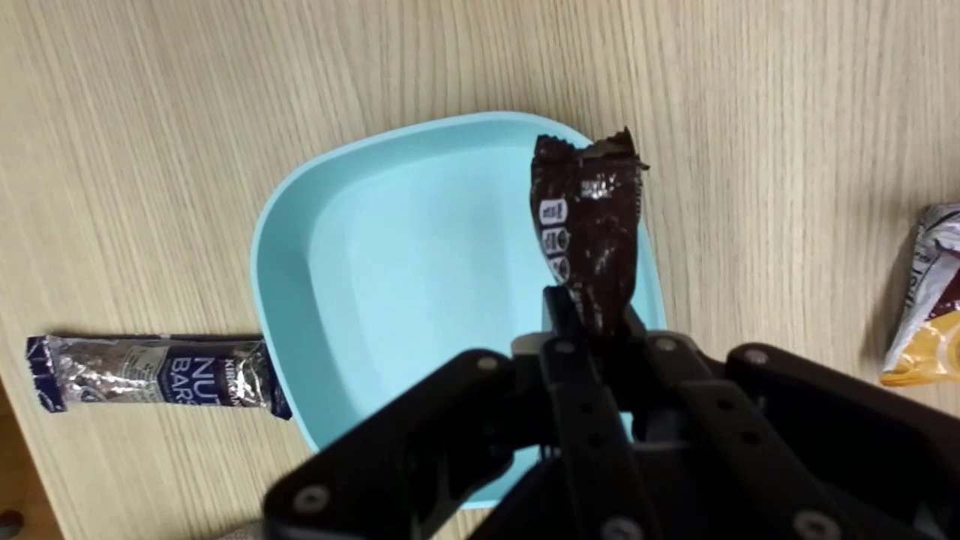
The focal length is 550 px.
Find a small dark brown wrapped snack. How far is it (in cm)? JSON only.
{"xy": [589, 218], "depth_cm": 13.6}
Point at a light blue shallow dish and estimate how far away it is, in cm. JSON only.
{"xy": [405, 263], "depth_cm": 28.7}
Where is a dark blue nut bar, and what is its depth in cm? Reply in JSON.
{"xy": [158, 371], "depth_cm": 30.2}
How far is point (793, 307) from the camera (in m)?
0.263
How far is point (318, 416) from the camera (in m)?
0.285
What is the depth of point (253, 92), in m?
0.278
